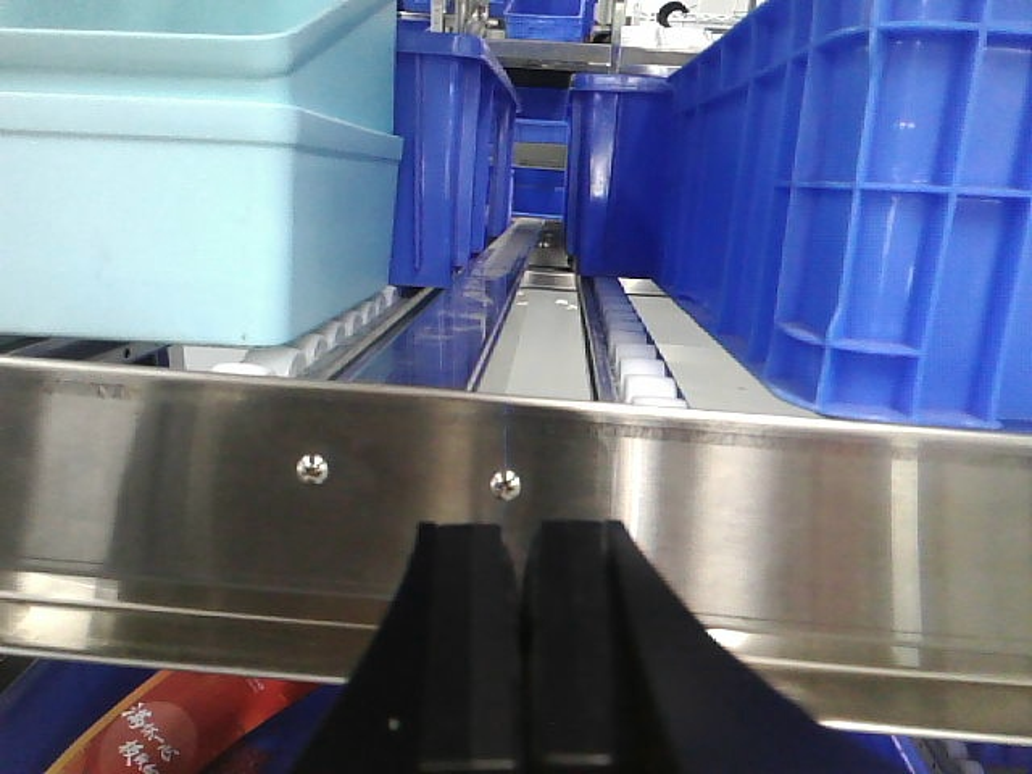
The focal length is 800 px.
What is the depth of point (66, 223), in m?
0.338
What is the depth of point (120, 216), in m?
0.336
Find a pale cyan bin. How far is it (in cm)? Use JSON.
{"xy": [202, 221], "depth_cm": 33.6}
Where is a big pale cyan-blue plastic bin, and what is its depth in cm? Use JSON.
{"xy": [850, 234], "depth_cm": 27.6}
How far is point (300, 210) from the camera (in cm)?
35.1
